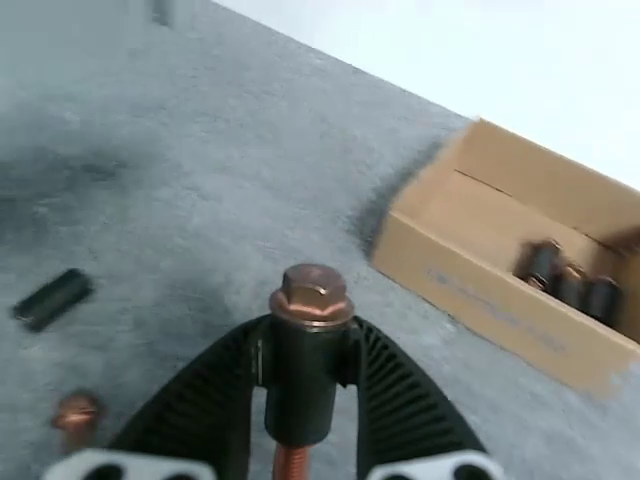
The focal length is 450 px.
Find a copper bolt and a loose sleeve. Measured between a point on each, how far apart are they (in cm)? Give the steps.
Copper bolt: pixel (313, 292), depth ~ 11.4 cm
Loose sleeve: pixel (52, 297), depth ~ 22.5 cm
Offset across the image ~ 13.5 cm
Depth offset = 22.5 - 11.4 = 11.1 cm
Total distance = sqrt(offset across the image**2 + depth offset**2) = sqrt(13.5**2 + 11.1**2) = 17.5 cm
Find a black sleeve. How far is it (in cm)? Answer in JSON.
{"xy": [303, 395], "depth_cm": 11.8}
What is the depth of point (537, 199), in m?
0.359
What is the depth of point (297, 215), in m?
0.313
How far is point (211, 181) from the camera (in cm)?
32.2
